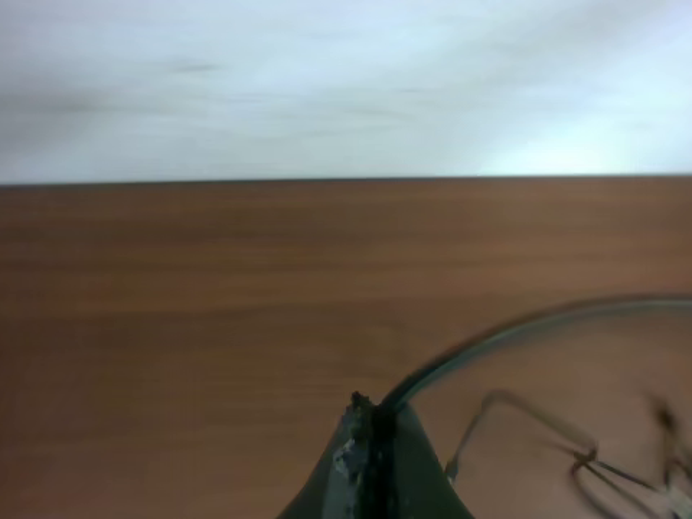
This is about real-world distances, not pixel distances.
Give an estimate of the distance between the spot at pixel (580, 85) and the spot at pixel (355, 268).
roughly 29.0 centimetres
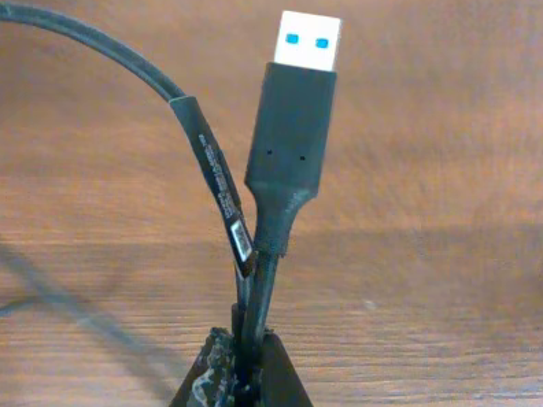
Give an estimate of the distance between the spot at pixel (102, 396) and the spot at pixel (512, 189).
roughly 23.7 centimetres
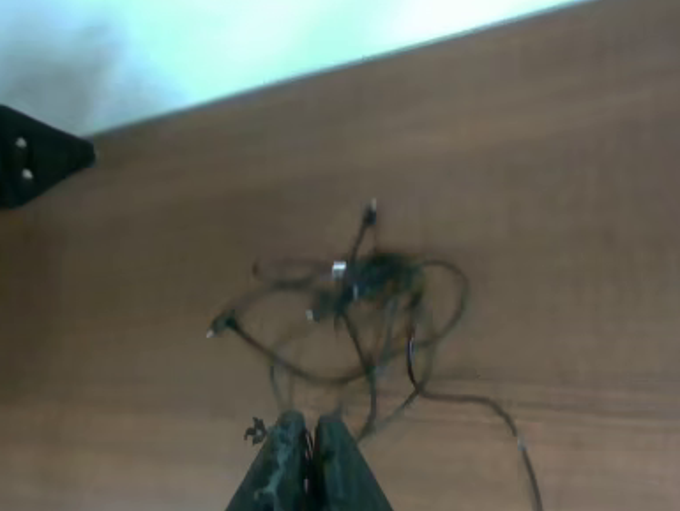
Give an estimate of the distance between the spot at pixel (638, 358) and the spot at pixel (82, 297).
roughly 66.9 centimetres
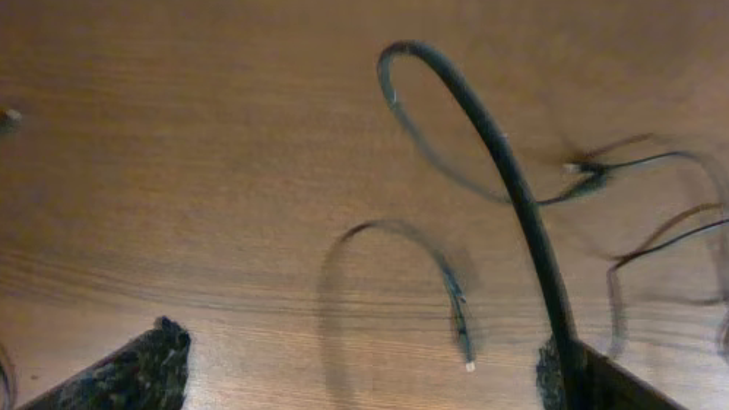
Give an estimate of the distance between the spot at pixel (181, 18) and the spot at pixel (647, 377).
roughly 45.8 centimetres
